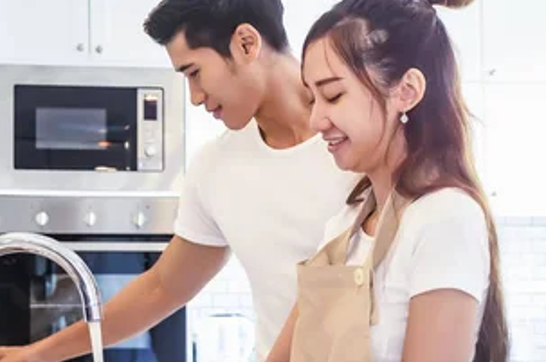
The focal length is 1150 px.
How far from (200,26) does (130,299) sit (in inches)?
22.6

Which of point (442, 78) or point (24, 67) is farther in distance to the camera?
point (24, 67)

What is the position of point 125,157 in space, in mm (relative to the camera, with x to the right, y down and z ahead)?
(-477, -76, 3690)

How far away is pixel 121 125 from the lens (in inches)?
146

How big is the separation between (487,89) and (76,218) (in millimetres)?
1735

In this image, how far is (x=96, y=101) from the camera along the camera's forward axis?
3699 millimetres

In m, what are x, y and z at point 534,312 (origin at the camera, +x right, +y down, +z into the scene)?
(1.08, 0.55, 4.85)

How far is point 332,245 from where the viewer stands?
5.11ft

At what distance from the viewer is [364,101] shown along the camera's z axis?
4.95 feet

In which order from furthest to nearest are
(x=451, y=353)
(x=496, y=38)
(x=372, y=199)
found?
1. (x=496, y=38)
2. (x=372, y=199)
3. (x=451, y=353)

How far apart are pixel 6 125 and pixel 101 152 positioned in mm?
316

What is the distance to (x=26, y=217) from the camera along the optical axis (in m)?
3.58

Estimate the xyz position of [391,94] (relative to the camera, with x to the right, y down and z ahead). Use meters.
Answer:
(0.15, -0.11, 1.51)

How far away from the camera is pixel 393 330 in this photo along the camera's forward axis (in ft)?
4.61

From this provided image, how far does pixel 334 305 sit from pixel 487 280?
0.19 m

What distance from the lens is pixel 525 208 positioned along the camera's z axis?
449 cm

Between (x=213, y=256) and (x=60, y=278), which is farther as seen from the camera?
(x=60, y=278)

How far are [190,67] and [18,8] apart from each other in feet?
6.06

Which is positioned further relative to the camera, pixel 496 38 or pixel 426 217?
pixel 496 38

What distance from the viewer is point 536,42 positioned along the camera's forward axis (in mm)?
4505

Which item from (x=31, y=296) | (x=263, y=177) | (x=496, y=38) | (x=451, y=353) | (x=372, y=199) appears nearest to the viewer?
(x=451, y=353)

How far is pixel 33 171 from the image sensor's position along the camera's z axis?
3604mm

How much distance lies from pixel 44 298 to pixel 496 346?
232cm
